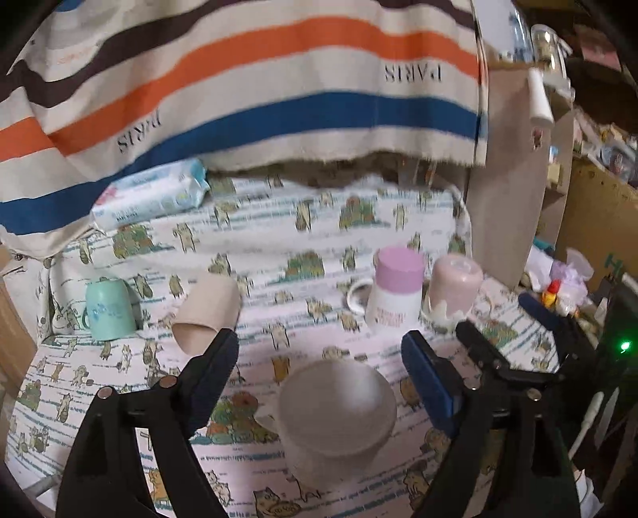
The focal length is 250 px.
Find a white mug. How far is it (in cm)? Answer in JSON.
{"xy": [393, 308], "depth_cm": 30.0}
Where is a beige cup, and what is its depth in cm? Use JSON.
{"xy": [211, 306], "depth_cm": 27.3}
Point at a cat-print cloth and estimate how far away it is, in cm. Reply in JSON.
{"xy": [293, 243], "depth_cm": 41.7}
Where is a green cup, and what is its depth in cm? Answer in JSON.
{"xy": [111, 315], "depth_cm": 27.0}
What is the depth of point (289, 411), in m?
0.13
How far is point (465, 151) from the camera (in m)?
0.38
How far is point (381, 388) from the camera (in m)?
0.14
